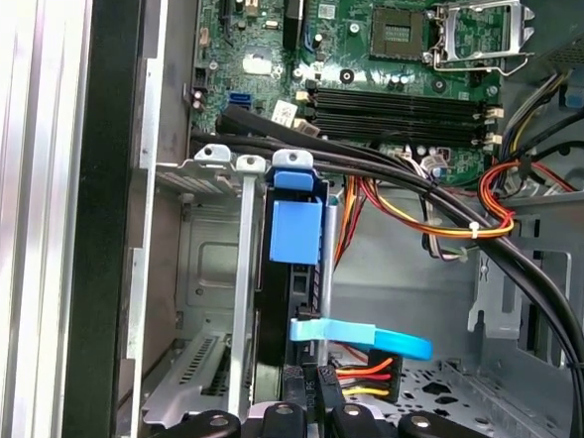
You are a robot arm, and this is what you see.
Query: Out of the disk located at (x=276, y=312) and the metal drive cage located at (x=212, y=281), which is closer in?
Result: The disk, it seems.
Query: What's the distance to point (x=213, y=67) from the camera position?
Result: It's about 30.7 centimetres away.
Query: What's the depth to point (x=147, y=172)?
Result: 15.7 centimetres from the camera.
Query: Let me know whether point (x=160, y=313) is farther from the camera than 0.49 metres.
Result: No.
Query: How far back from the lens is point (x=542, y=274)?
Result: Around 21.4 centimetres.
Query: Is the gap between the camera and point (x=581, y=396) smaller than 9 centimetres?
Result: No.
